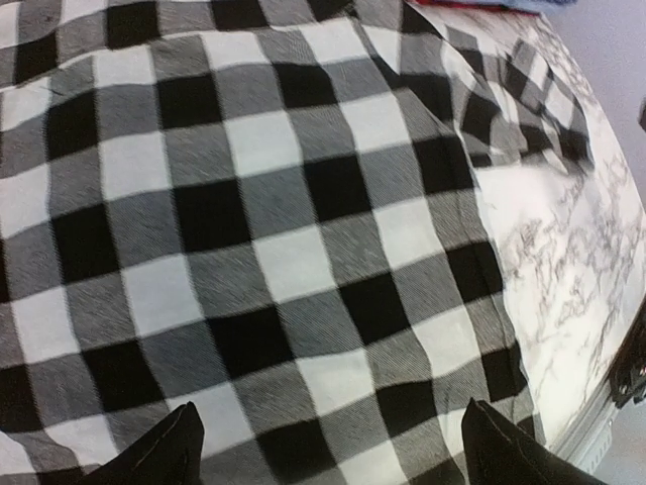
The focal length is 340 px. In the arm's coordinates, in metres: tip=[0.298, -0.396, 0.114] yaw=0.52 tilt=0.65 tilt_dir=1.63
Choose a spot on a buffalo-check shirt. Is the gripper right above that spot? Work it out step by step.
Buffalo-check shirt: pixel (243, 234)
Where the gripper would land: (277, 367)
Error right in the picture ≈ -0.019 m
Error up in the picture ≈ 0.075 m
Picture right, in the arm's axes = (cos(yaw), sin(yaw)) = (cos(0.52), sin(0.52)) = (0.868, 0.497)
Picture up, in the arm's axes = (-sin(yaw), cos(yaw)) = (-0.497, 0.868)
Move = error right * picture right + error up * picture up = -0.019 * (0.868, 0.497) + 0.075 * (-0.497, 0.868) = (-0.054, 0.056) m
New position = tip + move = (0.298, -0.396) + (-0.054, 0.056) = (0.244, -0.340) m
Distance to move = sqrt((-0.054)^2 + 0.056^2) = 0.078 m
Lined up (within 0.02 m)? 0.078 >= 0.02, so no
